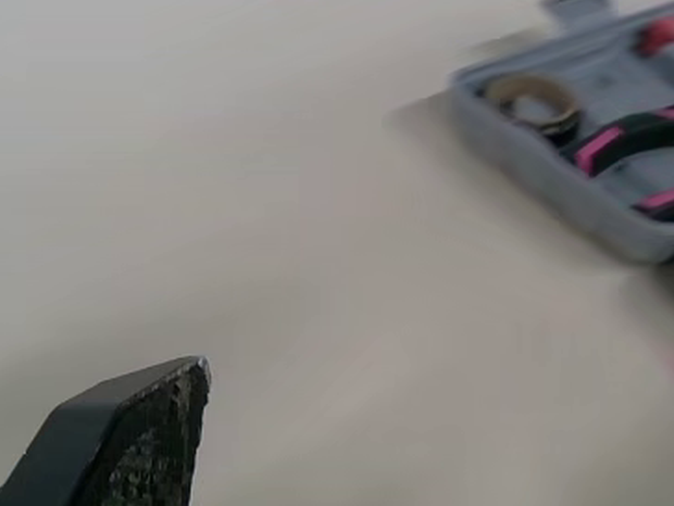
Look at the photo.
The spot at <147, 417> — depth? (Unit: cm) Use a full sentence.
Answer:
In camera coordinates, the spot at <147, 417> has a depth of 7.9 cm.
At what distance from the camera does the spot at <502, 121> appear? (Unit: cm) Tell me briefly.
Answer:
The spot at <502, 121> is at a depth of 28.0 cm.
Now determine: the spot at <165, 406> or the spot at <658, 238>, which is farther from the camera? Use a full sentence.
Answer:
Checking the spot at <165, 406> against the spot at <658, 238>, the farther from the camera turns out to be the spot at <658, 238>.
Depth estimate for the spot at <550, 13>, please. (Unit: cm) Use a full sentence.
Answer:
The distance from the camera to the spot at <550, 13> is 34.2 cm.
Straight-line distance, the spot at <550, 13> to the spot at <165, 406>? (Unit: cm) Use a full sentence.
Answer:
The real-world distance between the spot at <550, 13> and the spot at <165, 406> is approximately 31.0 cm.
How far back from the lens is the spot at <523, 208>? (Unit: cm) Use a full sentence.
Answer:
The spot at <523, 208> lies at roughly 25.9 cm from the camera.
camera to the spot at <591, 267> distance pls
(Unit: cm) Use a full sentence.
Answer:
Measured from the camera, the spot at <591, 267> is 23.9 cm away.
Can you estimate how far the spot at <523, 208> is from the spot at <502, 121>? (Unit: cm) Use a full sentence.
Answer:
The Euclidean distance from the spot at <502, 121> to the spot at <523, 208> measures 4.1 cm.
